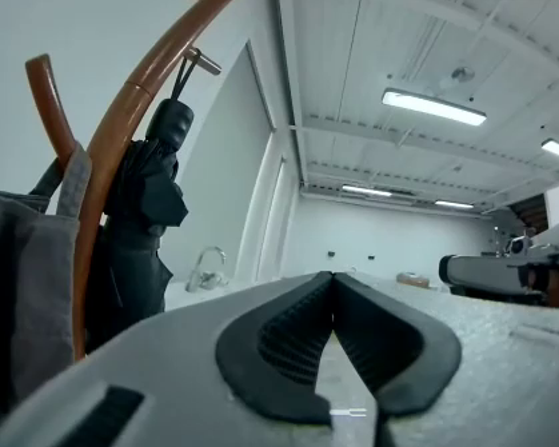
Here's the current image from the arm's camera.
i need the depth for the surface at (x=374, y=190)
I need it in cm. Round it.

372 cm.

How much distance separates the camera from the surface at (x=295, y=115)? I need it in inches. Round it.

91 in.

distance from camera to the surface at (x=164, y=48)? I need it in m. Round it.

0.15 m.

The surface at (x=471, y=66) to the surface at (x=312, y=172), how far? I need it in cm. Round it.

312 cm.

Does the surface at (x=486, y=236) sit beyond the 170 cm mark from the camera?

Yes.

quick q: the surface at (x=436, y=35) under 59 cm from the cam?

No.

